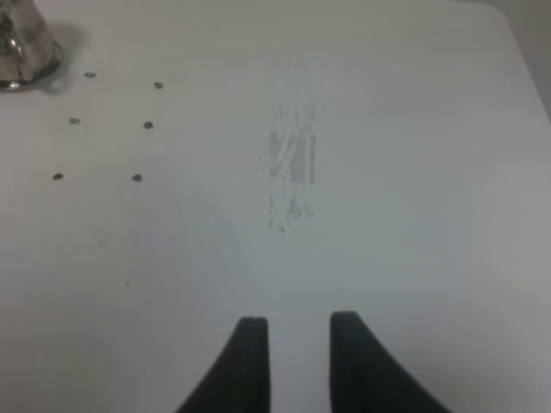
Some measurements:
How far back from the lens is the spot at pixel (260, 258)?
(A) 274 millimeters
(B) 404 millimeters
B
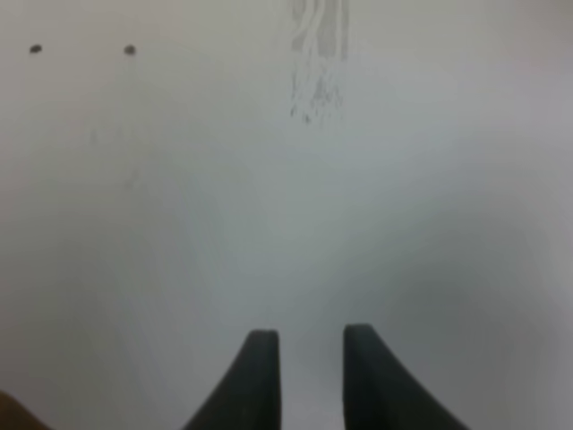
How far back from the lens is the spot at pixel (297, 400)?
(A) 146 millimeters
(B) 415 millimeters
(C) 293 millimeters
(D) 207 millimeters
C
